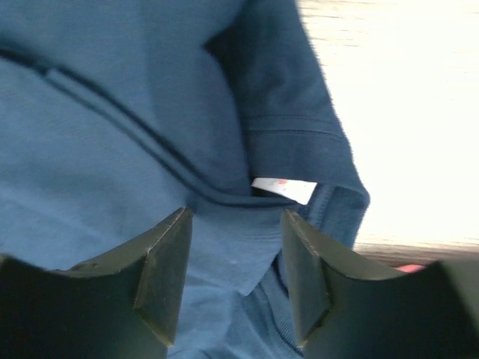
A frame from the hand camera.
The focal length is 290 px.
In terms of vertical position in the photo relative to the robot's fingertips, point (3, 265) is further down.
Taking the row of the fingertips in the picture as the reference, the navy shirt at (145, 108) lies above it.
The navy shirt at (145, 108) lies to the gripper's left.
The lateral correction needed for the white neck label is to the right.
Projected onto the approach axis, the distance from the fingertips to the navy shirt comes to 0.04 metres.
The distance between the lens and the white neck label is 0.17 metres.
